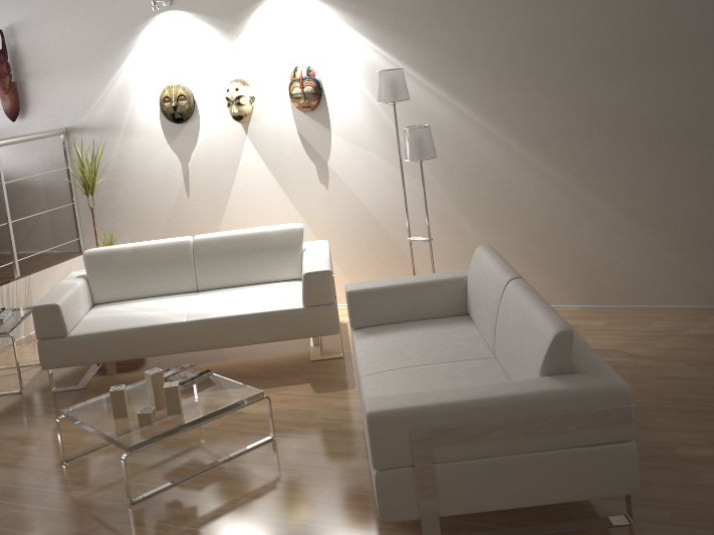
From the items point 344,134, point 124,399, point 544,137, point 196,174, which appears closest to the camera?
point 124,399

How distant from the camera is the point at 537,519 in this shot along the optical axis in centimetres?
344

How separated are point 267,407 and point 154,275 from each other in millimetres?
1724

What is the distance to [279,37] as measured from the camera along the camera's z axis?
240 inches

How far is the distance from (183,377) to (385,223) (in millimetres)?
2191

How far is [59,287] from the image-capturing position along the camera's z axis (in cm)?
546

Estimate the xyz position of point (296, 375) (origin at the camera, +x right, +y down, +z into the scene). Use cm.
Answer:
(-35, 62, 517)

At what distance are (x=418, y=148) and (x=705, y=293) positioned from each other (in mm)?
1947

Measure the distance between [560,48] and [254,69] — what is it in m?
2.16

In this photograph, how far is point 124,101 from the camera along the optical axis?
22.1ft

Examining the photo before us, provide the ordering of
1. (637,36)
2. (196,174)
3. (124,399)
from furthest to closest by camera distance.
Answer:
(196,174) > (637,36) > (124,399)

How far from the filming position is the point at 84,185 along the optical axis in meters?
6.35

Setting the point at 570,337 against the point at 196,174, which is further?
the point at 196,174

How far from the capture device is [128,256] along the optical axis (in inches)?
224

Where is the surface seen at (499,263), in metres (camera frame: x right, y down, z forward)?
(0.66, -0.02, 4.16)

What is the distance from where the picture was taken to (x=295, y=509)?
12.1ft

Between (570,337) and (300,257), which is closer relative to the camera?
(570,337)

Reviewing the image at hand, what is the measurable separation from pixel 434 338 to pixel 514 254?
5.87ft

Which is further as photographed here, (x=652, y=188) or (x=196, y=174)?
(x=196, y=174)

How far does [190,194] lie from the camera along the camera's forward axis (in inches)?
264

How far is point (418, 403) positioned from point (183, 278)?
294 centimetres

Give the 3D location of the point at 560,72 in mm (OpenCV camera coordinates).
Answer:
(1268, -1211, 5459)

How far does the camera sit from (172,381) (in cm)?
414
